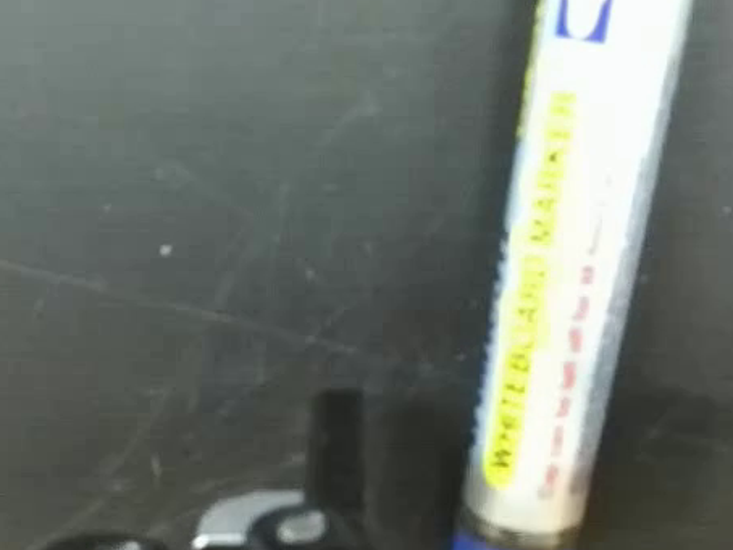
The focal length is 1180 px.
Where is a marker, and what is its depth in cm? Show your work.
Pixel: (588, 210)
Edges: (500, 254), (635, 280)
Size in the image = √((635 − 500)² + (280 − 254)²) = 137 px
True size ≈ 1.7 cm
Depth = focal length × true size / size in the image = 1180 × 1.7 / 137 = 14.6 cm
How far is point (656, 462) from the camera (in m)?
0.184
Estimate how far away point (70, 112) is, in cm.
16.4
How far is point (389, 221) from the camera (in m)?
0.170
